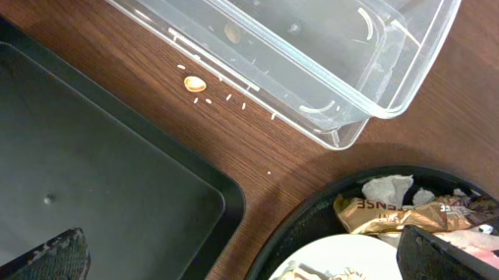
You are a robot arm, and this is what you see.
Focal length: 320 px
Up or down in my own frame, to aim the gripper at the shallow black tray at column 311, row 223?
down

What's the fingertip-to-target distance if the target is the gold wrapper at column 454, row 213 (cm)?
26.8

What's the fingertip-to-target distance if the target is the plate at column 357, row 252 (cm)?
22.8

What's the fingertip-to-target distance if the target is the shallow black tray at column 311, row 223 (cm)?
21.9

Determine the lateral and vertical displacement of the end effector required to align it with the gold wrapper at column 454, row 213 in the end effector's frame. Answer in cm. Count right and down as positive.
[18.6, 11.9]

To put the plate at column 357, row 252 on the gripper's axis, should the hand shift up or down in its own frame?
down

